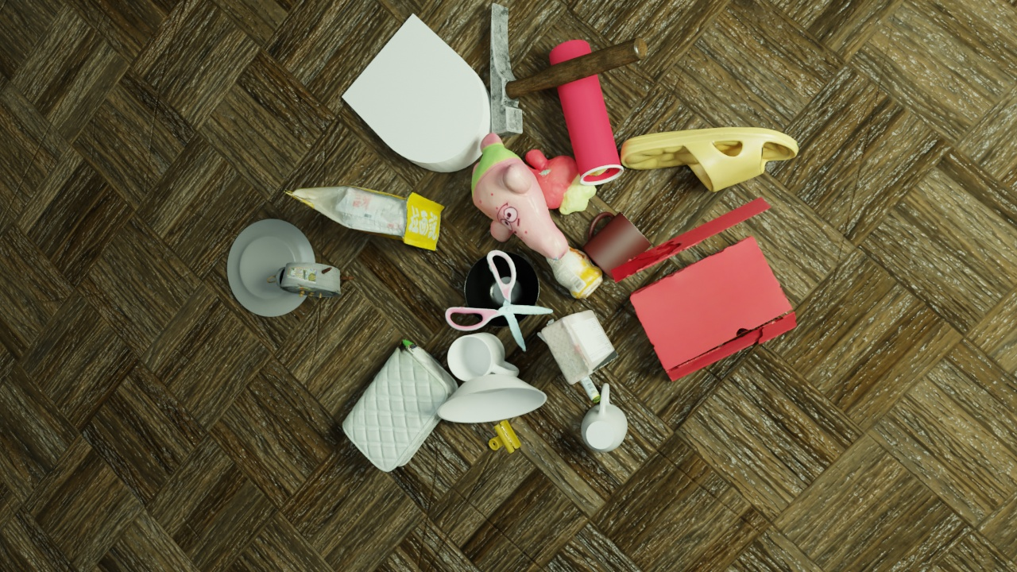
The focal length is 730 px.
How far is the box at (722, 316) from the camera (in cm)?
121.9
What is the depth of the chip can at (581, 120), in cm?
115.7
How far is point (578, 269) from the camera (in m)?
1.145
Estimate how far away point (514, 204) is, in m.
1.107
